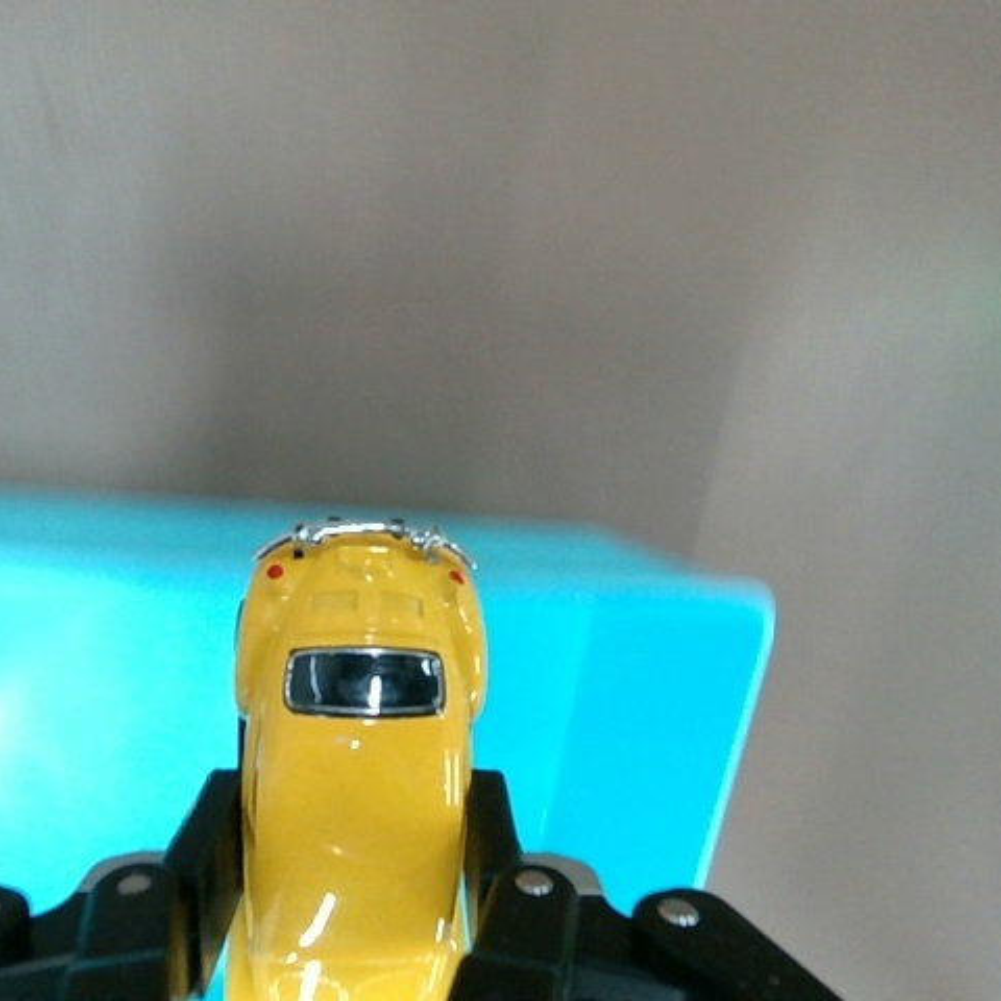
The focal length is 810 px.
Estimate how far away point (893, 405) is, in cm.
39.8
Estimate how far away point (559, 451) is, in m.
0.350
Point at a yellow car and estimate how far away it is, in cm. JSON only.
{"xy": [359, 637], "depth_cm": 13.3}
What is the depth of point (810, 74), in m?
0.338
